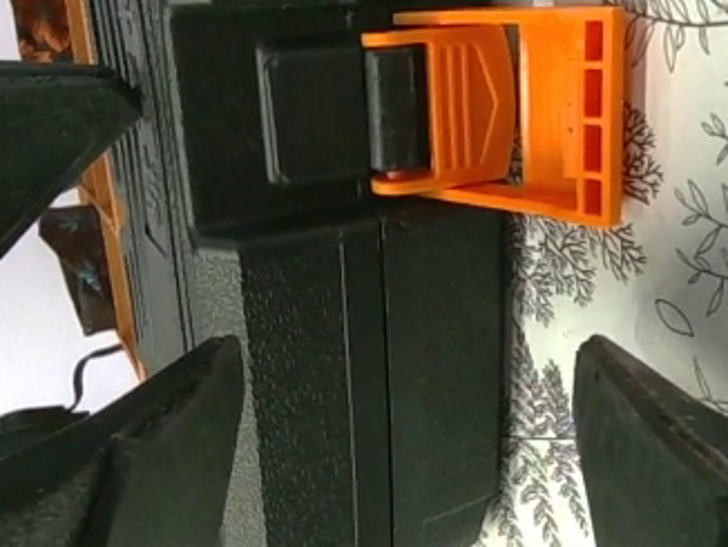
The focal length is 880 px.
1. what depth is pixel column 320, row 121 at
Approximately 15.9 cm.
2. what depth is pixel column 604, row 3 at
Approximately 14.5 cm.
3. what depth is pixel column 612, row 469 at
Approximately 11.8 cm.
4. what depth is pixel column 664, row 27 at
Approximately 13.3 cm.
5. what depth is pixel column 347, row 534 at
Approximately 19.1 cm.
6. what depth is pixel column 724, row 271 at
Approximately 13.1 cm.
